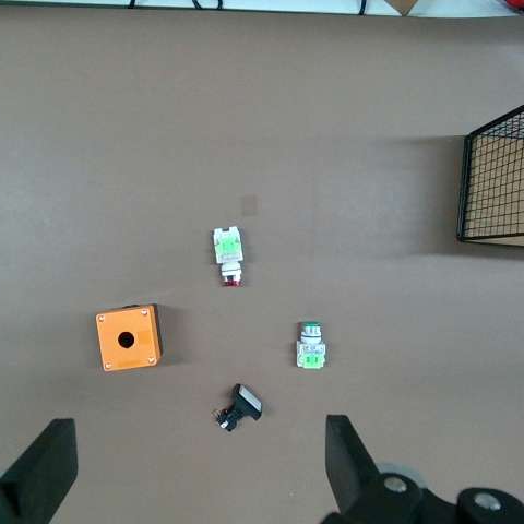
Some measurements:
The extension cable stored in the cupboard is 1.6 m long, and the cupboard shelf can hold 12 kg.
What is the depth gap between the gripper fingertips and the orange box located at (129, 337), along the approach direction only? Answer in a sentence.
Along the tool axis, the orange box located at (129, 337) sits beyond the tool tip by 39.2 cm.
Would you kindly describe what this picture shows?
A gripper's dark fingers reach over a plain greyish-brown surface holding an orange box, two small white-and-green devices, a small black part and, at the right edge, a black wire basket.
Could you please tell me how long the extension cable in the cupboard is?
It is 1.6 m long.
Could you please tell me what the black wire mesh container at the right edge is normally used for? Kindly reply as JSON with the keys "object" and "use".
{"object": "wire mesh basket", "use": "holding or storing items"}
Figure out whether the orange box located at (129, 337) lies left or right of the hand. Answer in a sentence.
In the photo, the orange box located at (129, 337) is found to the left of the gripper.
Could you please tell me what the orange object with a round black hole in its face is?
It is a small orange box-shaped block with screws at its corners.
Does the spot located at (228, 251) lie closer than 100 cm to the tips of the claw? Answer yes or no.
yes
